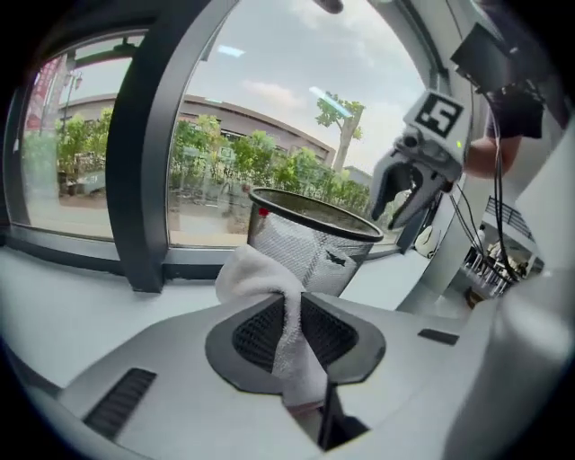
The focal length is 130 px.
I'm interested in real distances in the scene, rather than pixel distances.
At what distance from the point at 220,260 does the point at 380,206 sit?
1.175ft

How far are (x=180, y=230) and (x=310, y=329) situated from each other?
38.3cm

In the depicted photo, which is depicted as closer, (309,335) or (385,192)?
(309,335)

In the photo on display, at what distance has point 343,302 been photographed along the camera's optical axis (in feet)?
0.27

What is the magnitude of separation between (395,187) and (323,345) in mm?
232

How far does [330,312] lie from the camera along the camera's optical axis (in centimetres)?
6.9

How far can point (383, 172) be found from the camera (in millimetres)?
171

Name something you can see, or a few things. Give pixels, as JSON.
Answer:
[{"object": "white ledge", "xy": [62, 305]}]

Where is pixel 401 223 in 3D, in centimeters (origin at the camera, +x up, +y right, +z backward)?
(0.7, 14.0, -14.3)

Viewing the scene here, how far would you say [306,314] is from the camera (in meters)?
0.09

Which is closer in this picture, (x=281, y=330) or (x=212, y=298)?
(x=281, y=330)

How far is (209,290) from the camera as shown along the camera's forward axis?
27.8cm

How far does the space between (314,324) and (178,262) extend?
0.32m

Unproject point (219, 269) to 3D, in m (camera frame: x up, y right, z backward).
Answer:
(-0.103, -0.175, -0.309)

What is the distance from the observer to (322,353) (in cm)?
7.1

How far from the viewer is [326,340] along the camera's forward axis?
0.07 m

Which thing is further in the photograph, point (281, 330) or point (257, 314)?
point (281, 330)

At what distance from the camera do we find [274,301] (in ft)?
0.28
